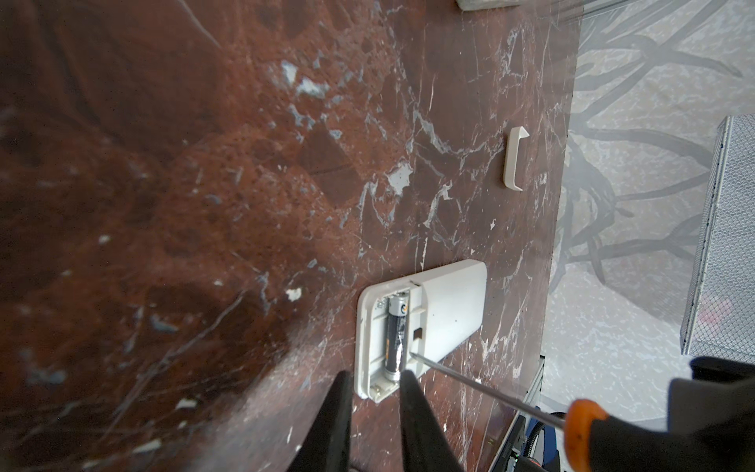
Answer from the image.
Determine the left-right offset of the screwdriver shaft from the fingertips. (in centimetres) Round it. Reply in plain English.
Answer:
To line the gripper up with the screwdriver shaft, it needs to move 6 centimeters to the right.
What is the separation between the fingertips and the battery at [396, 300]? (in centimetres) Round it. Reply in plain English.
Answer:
The battery sits 5 centimeters from the gripper's fingertips.
